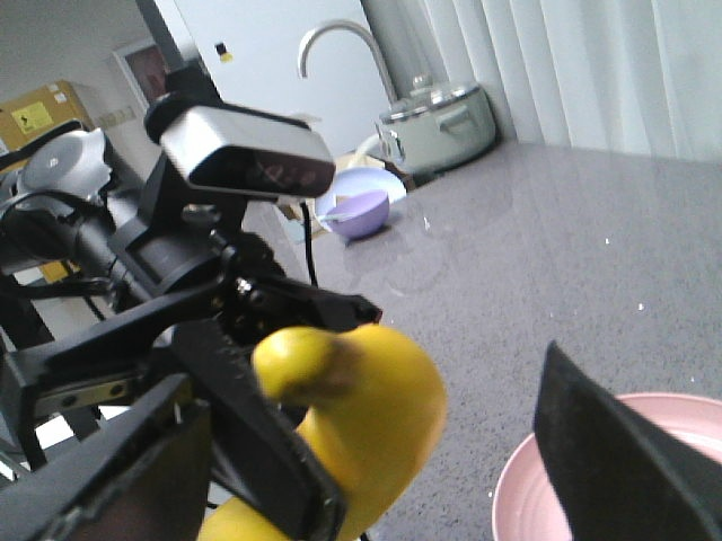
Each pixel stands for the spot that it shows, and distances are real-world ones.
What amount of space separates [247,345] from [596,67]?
33.09 inches

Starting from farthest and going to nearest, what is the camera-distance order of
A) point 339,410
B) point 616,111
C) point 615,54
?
point 616,111, point 615,54, point 339,410

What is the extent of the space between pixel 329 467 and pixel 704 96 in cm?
78.9

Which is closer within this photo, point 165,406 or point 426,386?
point 165,406

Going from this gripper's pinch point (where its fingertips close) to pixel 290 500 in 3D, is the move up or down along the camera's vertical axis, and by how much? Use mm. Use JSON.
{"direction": "down", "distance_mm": 30}

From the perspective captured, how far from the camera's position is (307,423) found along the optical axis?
0.146 m

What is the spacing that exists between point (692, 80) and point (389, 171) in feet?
2.323

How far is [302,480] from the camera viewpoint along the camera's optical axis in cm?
14.0

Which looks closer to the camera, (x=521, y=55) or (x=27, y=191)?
(x=27, y=191)

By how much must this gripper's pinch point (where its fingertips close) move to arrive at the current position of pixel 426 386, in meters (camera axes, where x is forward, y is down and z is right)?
(0.022, 0.000, 0.014)

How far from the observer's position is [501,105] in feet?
3.859

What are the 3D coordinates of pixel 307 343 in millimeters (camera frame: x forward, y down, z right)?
(118, 18, -11)

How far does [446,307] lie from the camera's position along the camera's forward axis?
2.241 feet

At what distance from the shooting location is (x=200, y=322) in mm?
191

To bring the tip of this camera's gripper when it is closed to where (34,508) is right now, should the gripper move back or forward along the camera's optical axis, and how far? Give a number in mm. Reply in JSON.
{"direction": "back", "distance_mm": 48}

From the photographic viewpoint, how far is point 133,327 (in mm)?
194

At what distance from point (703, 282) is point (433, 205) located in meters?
0.532

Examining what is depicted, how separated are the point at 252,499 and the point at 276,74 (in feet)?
5.679

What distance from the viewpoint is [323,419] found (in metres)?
0.135

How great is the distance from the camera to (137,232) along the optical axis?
23.5 centimetres

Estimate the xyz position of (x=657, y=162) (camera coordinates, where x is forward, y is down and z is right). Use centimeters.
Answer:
(83.2, -14.1, 44.5)

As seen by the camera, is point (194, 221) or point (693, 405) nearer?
point (194, 221)

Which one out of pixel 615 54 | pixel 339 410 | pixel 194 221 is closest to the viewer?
pixel 339 410

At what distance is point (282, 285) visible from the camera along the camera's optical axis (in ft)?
0.765

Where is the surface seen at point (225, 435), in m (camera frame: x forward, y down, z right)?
(0.162, 0.052, -0.038)

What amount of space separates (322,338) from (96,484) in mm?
56

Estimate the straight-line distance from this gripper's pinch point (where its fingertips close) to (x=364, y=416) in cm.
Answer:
1.6
